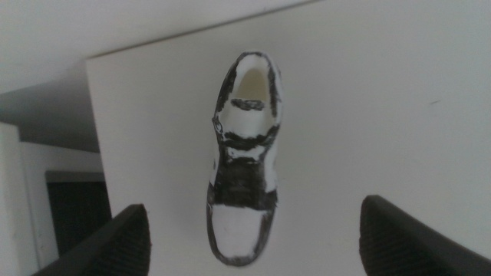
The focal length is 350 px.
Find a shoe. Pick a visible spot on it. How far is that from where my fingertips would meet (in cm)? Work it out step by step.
Where the fingertips would meet: pixel (257, 228), depth ≈ 11.9 cm
Shoe: pixel (243, 153), depth ≈ 25.1 cm
Forward = object depth − fingertip depth = 25.1 − 11.9 = 13.2 cm
Right of the fingertips ≈ -0.5 cm
Down from the fingertips ≈ -2.0 cm
Straight-line distance = √(forward² + right² + down²) = √(13.2² + (-0.5)² + (-2.0)²) = 13.4 cm
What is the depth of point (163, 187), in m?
0.317
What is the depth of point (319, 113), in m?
0.310
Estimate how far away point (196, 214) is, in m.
0.307
